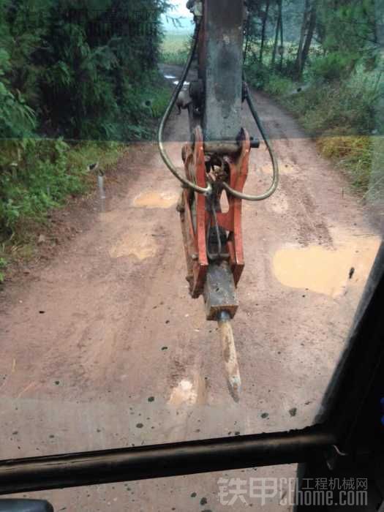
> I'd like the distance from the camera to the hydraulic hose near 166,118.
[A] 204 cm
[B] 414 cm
[B]
